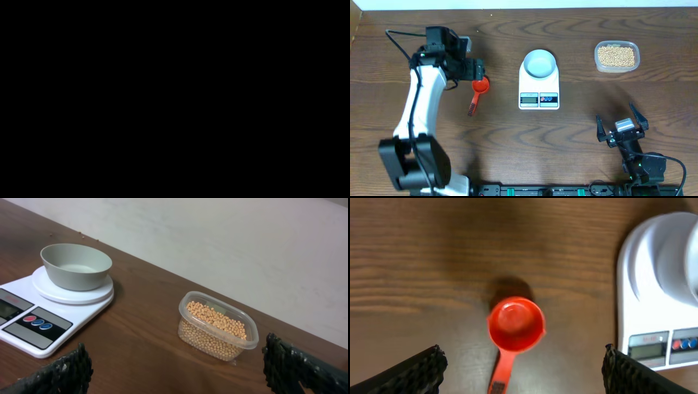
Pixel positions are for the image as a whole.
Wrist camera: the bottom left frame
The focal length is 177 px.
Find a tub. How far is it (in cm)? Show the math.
Pixel: (218, 342)
Edges: (179, 311), (255, 346)
Size in the image = sqrt((255 - 179)^2 + (346 - 311)^2) = 84 px
Actual size: about 14.5 cm
Distance from the camera = focal length * actual size / size in the image = 177 * 14.5 / 84 = 30.6 cm
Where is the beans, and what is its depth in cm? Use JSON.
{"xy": [218, 320], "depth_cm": 36.6}
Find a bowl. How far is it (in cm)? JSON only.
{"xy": [76, 264], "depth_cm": 37.5}
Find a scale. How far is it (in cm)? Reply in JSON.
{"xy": [52, 333], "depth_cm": 25.3}
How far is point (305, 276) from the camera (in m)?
0.535
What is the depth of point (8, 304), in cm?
26.8
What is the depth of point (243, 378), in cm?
32.9
